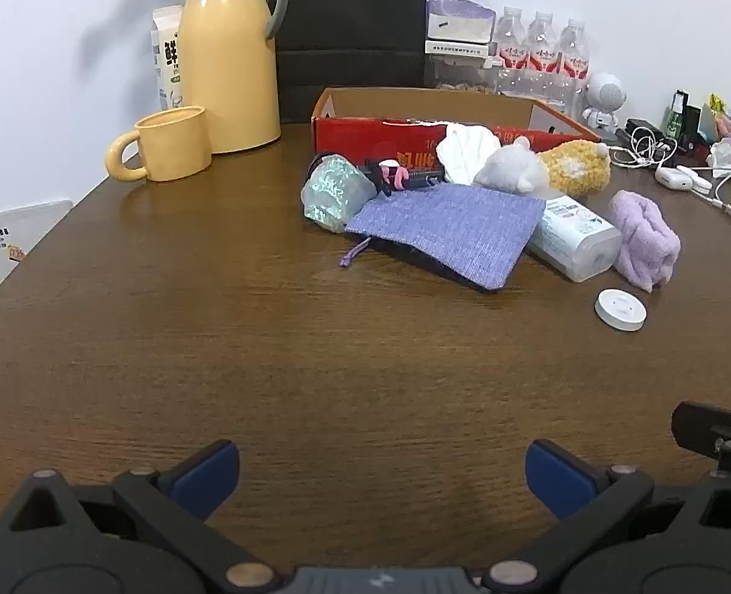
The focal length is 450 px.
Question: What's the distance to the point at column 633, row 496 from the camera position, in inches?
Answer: The point at column 633, row 496 sits about 2.9 inches away.

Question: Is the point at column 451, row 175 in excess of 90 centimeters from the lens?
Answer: No

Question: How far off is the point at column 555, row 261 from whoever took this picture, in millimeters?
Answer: The depth is 339 millimeters.

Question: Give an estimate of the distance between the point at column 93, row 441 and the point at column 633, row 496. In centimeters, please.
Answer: roughly 25.9 centimeters

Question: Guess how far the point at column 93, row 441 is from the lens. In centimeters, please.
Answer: I'd say 21.6 centimeters.

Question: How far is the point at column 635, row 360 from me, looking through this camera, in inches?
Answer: Roughly 10.3 inches from the viewpoint.

